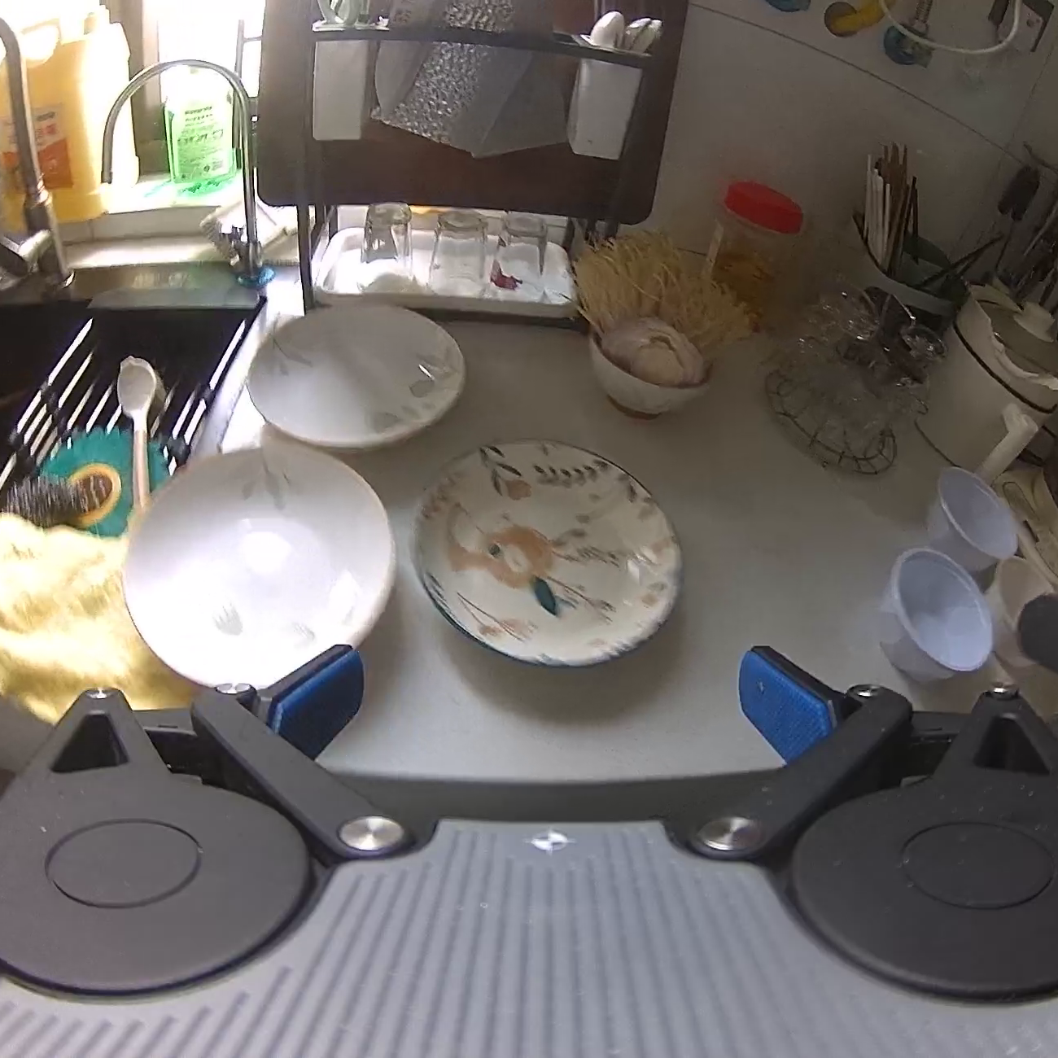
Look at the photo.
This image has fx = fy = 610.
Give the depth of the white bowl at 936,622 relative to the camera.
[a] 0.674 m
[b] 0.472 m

b

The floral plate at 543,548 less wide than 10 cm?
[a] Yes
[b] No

b

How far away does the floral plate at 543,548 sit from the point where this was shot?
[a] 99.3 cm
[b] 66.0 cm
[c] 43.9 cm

c

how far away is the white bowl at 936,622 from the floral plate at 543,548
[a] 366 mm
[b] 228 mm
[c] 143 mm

a

